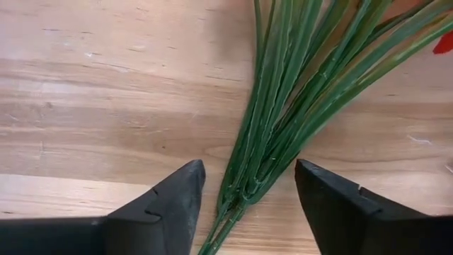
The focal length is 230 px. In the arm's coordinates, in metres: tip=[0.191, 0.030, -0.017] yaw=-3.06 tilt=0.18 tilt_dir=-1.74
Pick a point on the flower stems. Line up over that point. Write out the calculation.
Flower stems: pixel (284, 134)
Going straight down, the gripper lands at: (253, 166)
Offset right in the picture ≈ 0.011 m
Offset up in the picture ≈ 0.018 m
Picture right, in the arm's axes = (cos(yaw), sin(yaw)) = (cos(-3.06), sin(-3.06)) = (-0.997, -0.082)
Picture up, in the arm's axes = (-sin(yaw), cos(yaw)) = (0.082, -0.997)
Move = offset right × picture right + offset up × picture up = 0.011 × (-0.997, -0.082) + 0.018 × (0.082, -0.997) = (-0.009, -0.019) m
Goal = tip + move = (0.191, 0.030) + (-0.009, -0.019) = (0.182, 0.011) m
Distance to move = √((-0.009)² + (-0.019)²) = 0.021 m
Lined up before moving (within 0.02 m)? 0.021 ≥ 0.02, so no
